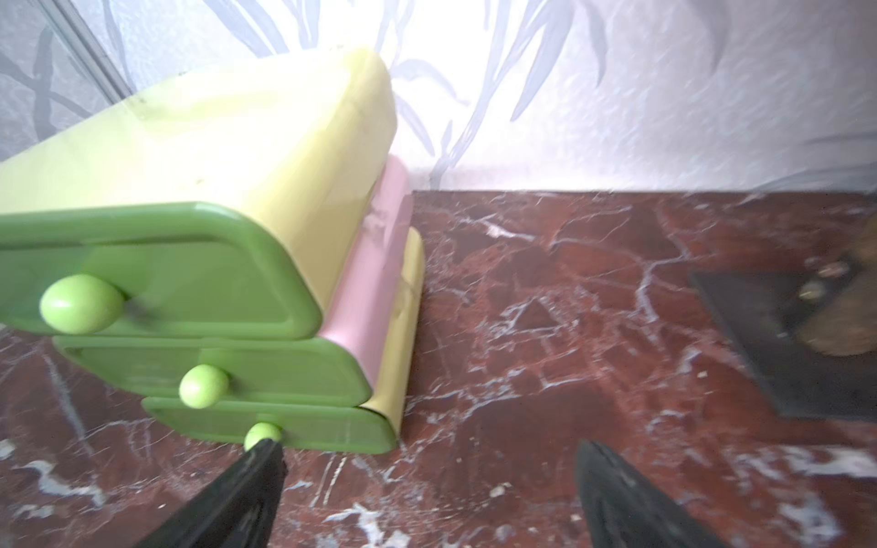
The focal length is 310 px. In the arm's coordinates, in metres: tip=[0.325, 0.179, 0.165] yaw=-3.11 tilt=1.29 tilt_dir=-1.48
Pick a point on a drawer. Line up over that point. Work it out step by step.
Drawer: at (213, 142)
Going straight down, the gripper lands: below the image
Error right in the image: about -0.103 m
Error up in the image: about 0.123 m
Image right, in the arm's axes = (cos(yaw), sin(yaw)) = (cos(-3.11), sin(-3.11)) = (-1.000, -0.032)
Image up, in the arm's axes = (-sin(yaw), cos(yaw)) = (0.032, -1.000)
Move = error right * image right + error up * image up = -0.103 * (-1.000, -0.032) + 0.123 * (0.032, -1.000) = (0.107, -0.120) m
Target = tip + move = (0.325, 0.179) + (0.107, -0.120) = (0.432, 0.059) m
Length of the move = sqrt(0.107^2 + (-0.120)^2) = 0.161 m
Lined up before the move (within 0.02 m)? 0.161 >= 0.02, so no
